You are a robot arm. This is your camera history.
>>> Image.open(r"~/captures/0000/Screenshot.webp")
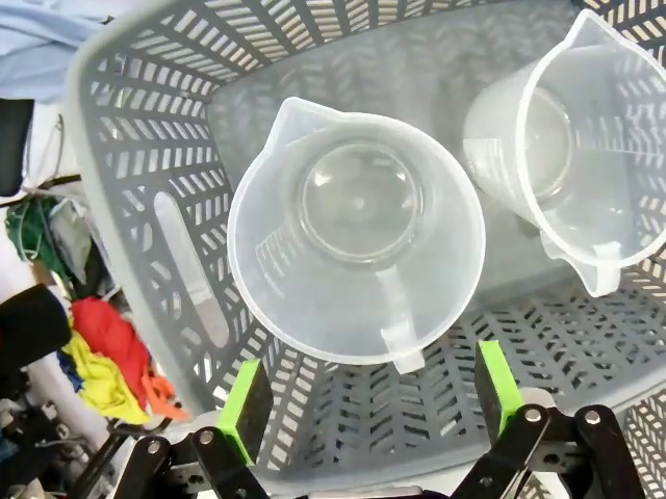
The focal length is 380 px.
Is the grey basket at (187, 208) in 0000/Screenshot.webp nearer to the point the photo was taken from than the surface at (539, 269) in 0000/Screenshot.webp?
Yes
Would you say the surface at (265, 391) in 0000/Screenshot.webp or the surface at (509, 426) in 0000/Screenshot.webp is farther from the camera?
The surface at (265, 391) in 0000/Screenshot.webp
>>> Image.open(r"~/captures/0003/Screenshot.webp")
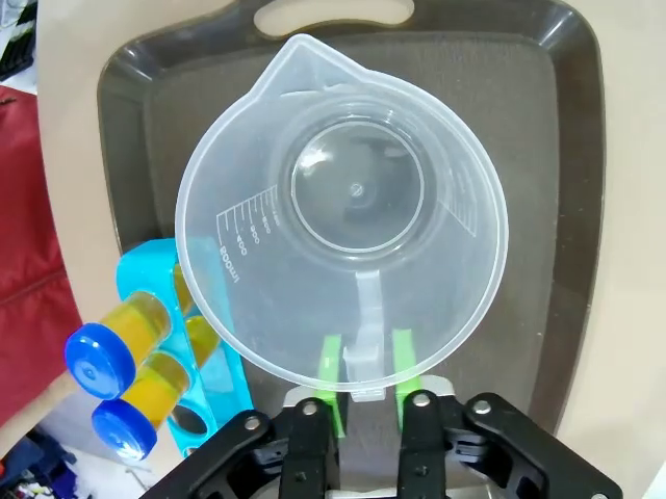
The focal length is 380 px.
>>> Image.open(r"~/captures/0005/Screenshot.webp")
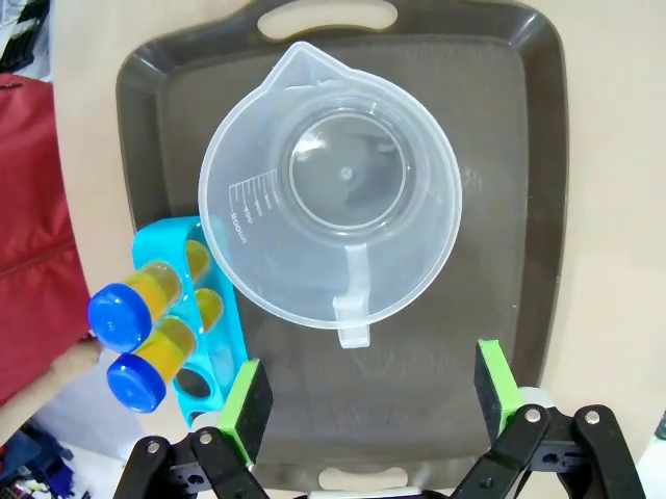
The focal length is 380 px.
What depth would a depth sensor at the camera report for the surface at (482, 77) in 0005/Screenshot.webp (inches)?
8.2 in
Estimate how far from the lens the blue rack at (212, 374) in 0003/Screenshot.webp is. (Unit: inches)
8.4 in
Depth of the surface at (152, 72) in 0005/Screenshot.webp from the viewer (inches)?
8.5 in
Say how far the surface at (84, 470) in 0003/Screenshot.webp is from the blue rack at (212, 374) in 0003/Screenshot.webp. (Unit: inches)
110.7 in
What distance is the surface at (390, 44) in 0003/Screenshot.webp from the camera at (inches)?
7.1 in
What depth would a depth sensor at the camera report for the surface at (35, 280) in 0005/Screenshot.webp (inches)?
11.8 in
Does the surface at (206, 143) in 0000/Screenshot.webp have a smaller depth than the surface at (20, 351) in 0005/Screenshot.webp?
Yes
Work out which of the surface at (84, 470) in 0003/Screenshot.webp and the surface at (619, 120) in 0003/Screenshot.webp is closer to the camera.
The surface at (619, 120) in 0003/Screenshot.webp
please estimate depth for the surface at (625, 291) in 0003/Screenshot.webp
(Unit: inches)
8.5 in
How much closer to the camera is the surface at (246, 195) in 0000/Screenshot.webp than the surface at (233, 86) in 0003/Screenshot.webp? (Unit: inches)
2.5 in
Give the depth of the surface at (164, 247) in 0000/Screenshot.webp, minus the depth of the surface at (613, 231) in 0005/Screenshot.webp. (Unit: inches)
-2.8 in
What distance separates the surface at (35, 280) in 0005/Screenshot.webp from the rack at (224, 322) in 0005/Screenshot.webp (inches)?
9.2 in
